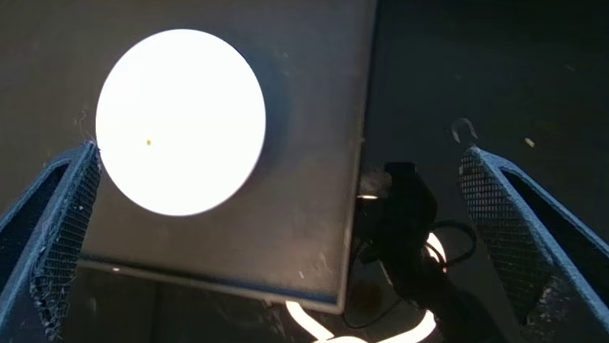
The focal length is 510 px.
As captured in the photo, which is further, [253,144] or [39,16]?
[39,16]

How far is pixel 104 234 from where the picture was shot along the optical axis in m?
0.388

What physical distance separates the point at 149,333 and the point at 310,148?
19.0cm

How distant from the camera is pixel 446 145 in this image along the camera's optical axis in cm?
35.0

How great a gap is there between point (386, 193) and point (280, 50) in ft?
0.412

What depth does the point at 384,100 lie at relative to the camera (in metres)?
0.360

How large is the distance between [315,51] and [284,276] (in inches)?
6.33

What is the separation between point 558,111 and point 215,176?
22.2cm

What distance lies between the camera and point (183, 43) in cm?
34.2

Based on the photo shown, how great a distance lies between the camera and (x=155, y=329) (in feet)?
1.242

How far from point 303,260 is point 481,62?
17.8 cm

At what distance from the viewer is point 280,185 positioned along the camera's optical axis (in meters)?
0.361

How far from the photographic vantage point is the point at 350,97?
35.6cm

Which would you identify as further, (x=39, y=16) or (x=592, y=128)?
(x=39, y=16)

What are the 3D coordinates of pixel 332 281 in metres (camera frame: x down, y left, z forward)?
(0.077, -0.018, 0.357)

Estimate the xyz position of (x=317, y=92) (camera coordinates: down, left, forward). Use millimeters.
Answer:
(-55, -7, 359)

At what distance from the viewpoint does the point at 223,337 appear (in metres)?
0.369

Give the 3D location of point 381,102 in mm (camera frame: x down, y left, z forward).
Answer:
(-47, -52, 360)

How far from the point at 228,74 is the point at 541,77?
0.659 feet

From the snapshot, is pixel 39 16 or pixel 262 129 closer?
pixel 262 129

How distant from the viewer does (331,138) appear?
0.357 meters
